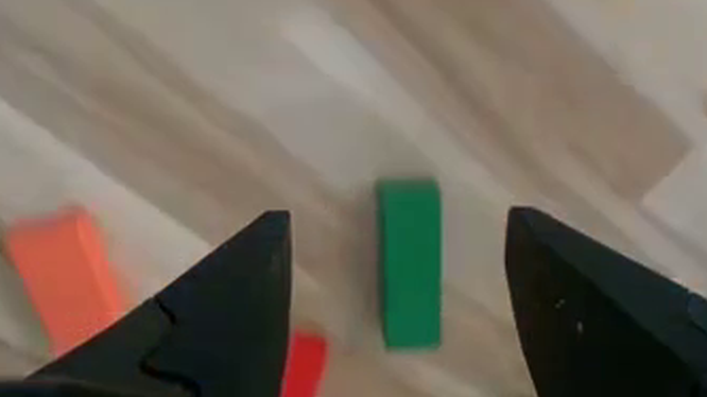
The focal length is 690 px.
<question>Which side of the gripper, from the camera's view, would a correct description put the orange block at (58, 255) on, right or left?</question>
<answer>left</answer>
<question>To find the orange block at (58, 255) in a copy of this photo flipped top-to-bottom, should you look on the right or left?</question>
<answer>left</answer>
